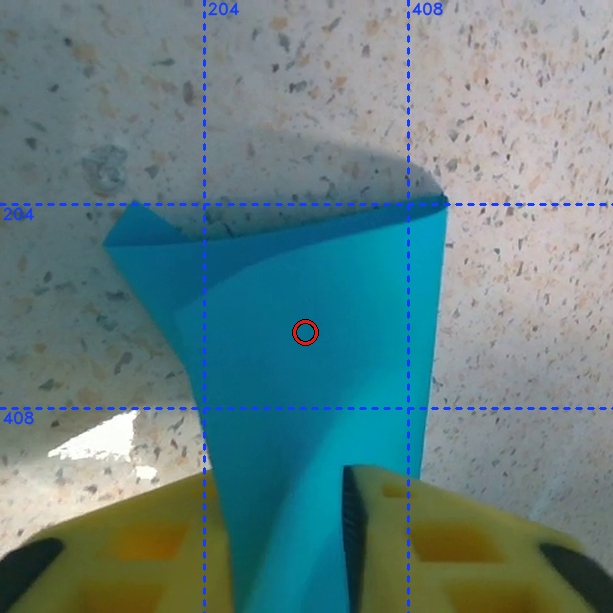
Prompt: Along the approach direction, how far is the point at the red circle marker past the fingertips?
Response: About 25 millimetres.

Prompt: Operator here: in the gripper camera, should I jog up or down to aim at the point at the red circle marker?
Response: Up, in the camera frame.

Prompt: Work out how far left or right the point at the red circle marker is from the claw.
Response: 1 millimetre to the right, more or less.

